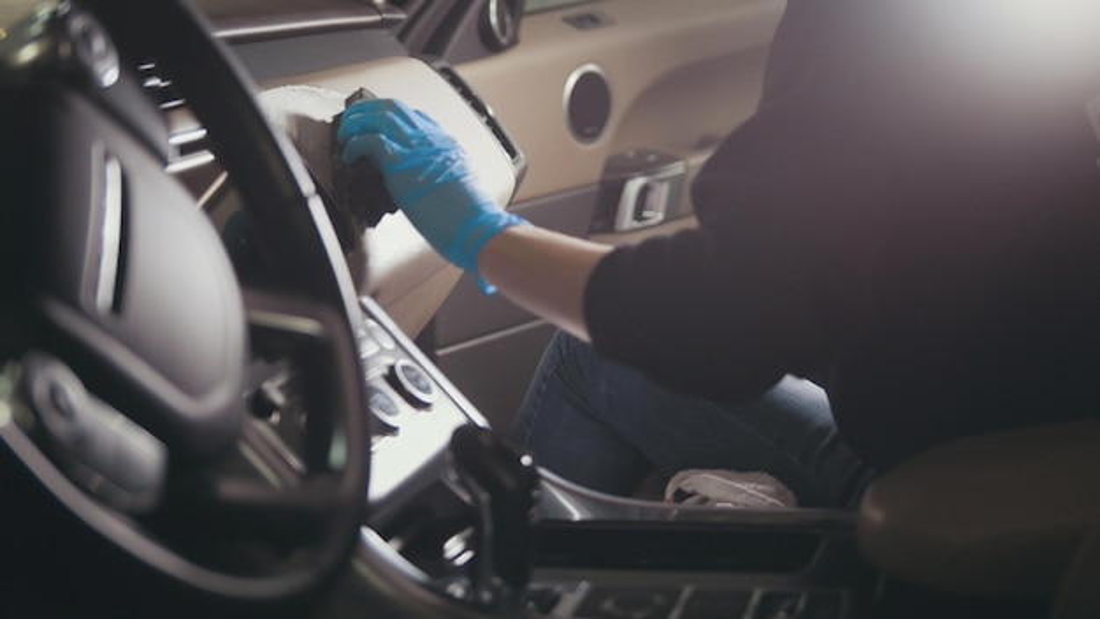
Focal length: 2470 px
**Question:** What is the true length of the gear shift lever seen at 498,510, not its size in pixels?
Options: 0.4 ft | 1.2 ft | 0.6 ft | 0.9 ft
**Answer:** 0.4 ft

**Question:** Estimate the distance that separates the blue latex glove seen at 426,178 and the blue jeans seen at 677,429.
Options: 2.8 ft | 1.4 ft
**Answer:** 1.4 ft

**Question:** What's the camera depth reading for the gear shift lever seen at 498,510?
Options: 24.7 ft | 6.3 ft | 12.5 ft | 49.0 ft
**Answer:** 6.3 ft

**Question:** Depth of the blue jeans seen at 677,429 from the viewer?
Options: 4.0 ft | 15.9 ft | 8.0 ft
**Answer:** 8.0 ft

